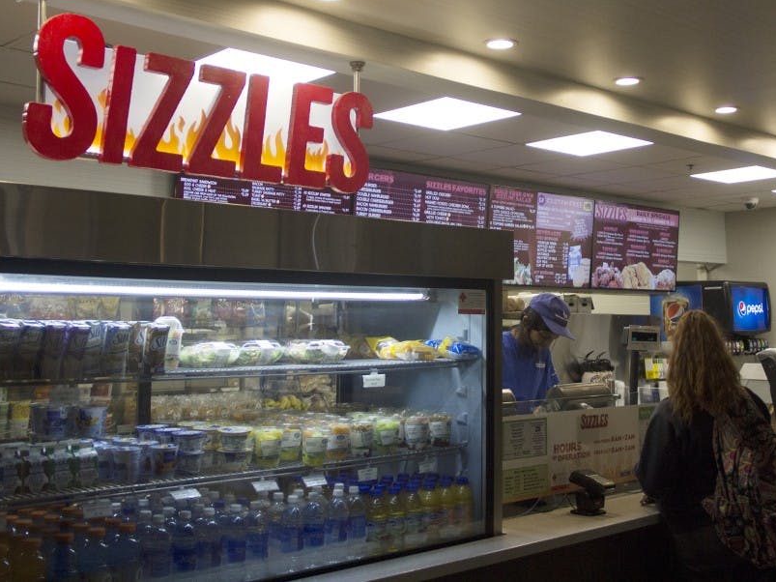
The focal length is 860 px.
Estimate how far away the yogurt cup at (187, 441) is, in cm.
256.8
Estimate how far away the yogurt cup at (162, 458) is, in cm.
248.4
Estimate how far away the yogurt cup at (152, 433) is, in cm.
255.1
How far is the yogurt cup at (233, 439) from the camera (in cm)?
266.4
